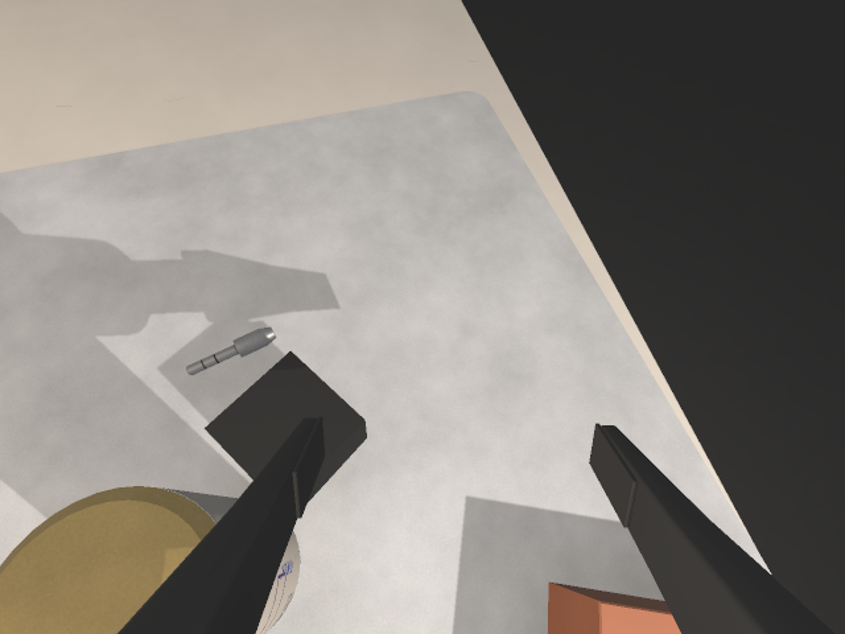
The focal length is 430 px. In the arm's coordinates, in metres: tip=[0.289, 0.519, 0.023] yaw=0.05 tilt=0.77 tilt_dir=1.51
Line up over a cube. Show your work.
Cube: pixel (279, 415)
Where the gripper would land if lowered straight down: (422, 473)
Error right in the picture ≈ -0.073 m
Error up in the picture ≈ 0.019 m
Picture right, in the arm's axes = (cos(yaw), sin(yaw)) = (cos(0.05), sin(0.05)) = (0.999, 0.050)
Picture up, in the arm's axes = (-sin(yaw), cos(yaw)) = (-0.050, 0.999)
Move = error right * picture right + error up * picture up = -0.073 * (0.999, 0.050) + 0.019 * (-0.050, 0.999) = (-0.074, 0.015) m
Goal = tip + move = (0.289, 0.519) + (-0.074, 0.015) = (0.215, 0.534) m
Distance to move = sqrt((-0.074)^2 + 0.015^2) = 0.076 m
Lined up before moving (within 0.02 m)? 0.076 >= 0.02, so no
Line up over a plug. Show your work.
Plug: pixel (239, 349)
Where the gripper would land if lowered straight down: (422, 473)
Error right in the picture ≈ -0.113 m
Error up in the picture ≈ 0.066 m
Picture right, in the arm's axes = (cos(yaw), sin(yaw)) = (cos(0.05), sin(0.05)) = (0.999, 0.050)
Picture up, in the arm's axes = (-sin(yaw), cos(yaw)) = (-0.050, 0.999)
Move = error right * picture right + error up * picture up = -0.113 * (0.999, 0.050) + 0.066 * (-0.050, 0.999) = (-0.116, 0.060) m
Goal = tip + move = (0.289, 0.519) + (-0.116, 0.060) = (0.173, 0.579) m
Distance to move = sqrt((-0.116)^2 + 0.060^2) = 0.131 m
Lined up before moving (within 0.02 m)? 0.131 >= 0.02, so no
